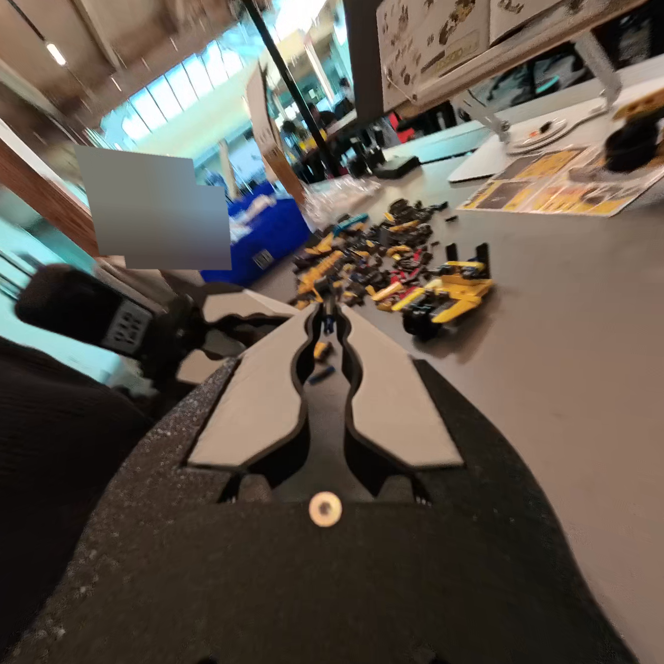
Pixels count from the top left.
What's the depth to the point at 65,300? Its depth is about 18.0 centimeters.
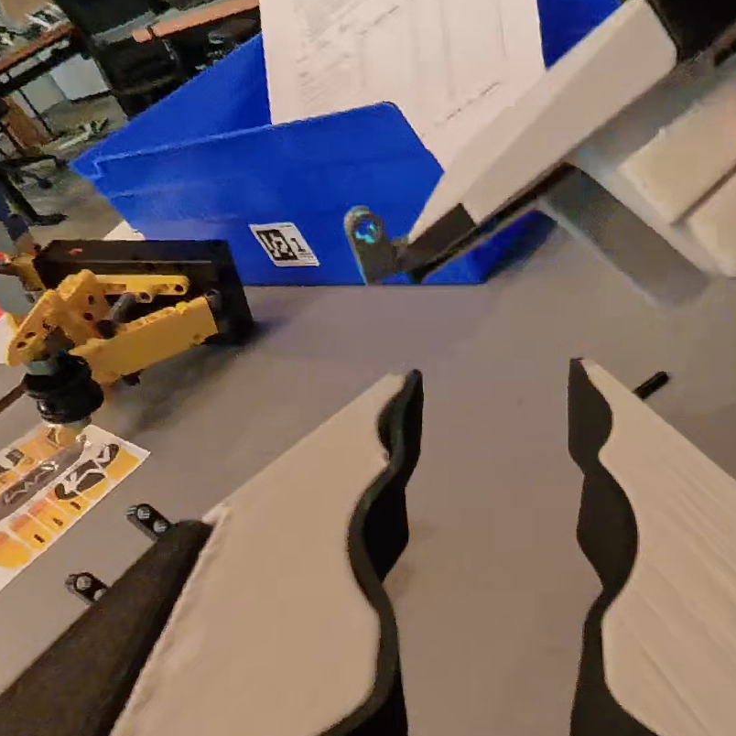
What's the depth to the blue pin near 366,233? Its depth is about 16.2 centimeters.
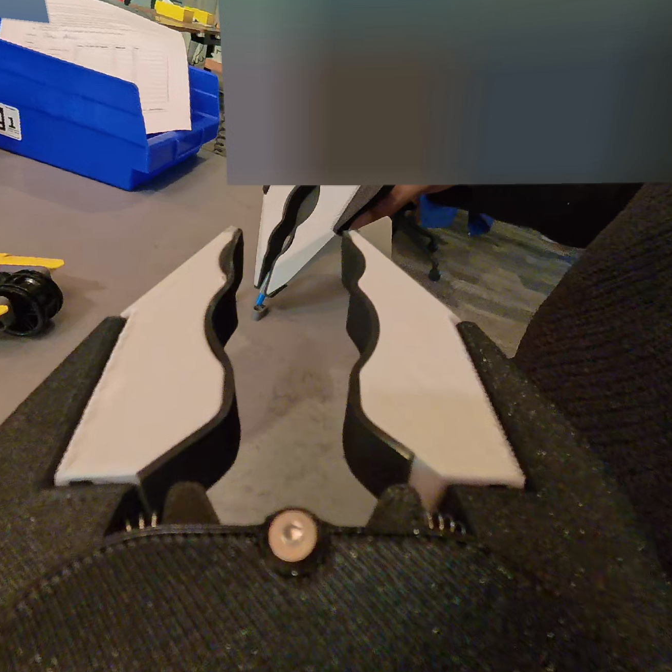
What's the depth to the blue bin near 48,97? Its depth is about 31.4 centimeters.
